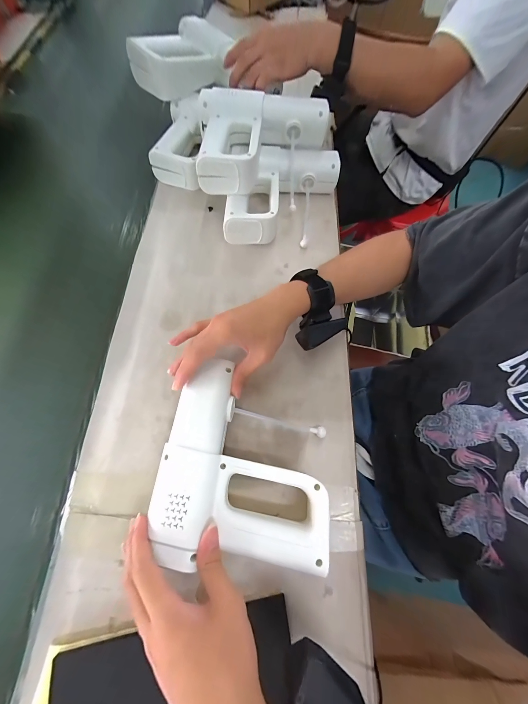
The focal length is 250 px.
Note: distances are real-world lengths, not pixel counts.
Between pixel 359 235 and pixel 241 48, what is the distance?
101.3 centimetres

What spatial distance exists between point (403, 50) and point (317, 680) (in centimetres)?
75.2

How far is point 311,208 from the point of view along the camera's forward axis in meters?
0.482

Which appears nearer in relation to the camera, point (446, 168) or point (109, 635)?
point (109, 635)

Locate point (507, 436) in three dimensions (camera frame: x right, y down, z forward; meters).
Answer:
(0.261, 0.091, 0.272)

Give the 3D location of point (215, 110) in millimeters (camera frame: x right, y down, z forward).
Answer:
(-76, -375, 395)

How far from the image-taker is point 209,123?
1.342 ft

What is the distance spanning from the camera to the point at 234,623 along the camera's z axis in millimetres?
203

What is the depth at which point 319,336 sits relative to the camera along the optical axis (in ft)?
1.112

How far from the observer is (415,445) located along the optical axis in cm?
37.7

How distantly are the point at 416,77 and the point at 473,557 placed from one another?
2.326ft

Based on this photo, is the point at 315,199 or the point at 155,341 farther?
the point at 315,199

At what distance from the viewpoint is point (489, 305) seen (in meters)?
0.267

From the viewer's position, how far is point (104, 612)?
0.851 ft

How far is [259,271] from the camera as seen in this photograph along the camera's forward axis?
0.421m

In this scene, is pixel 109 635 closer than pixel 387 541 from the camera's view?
Yes

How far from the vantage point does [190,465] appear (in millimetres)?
260

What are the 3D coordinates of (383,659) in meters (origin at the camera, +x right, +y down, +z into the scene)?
(0.275, 0.708, 0.586)

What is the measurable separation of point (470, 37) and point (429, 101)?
81 millimetres

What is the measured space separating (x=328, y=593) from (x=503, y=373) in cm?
30.9

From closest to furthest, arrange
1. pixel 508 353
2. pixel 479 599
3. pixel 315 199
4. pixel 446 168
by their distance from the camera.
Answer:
1. pixel 508 353
2. pixel 479 599
3. pixel 315 199
4. pixel 446 168

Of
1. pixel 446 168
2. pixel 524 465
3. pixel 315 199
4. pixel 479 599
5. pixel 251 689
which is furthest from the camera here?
pixel 446 168
